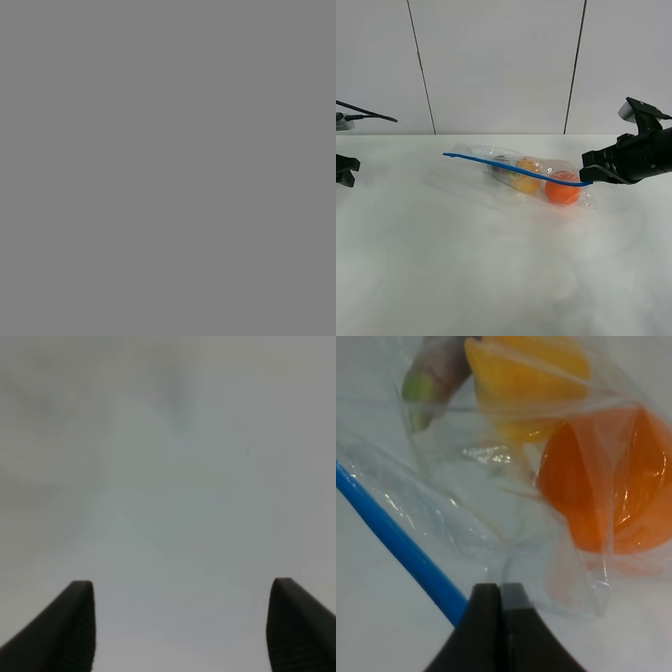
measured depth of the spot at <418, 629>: 26.8 cm.
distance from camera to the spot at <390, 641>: 27.1 cm.
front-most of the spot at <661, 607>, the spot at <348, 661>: The spot at <661, 607>.
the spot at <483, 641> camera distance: 8.2 cm.
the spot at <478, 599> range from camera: 10.1 cm.
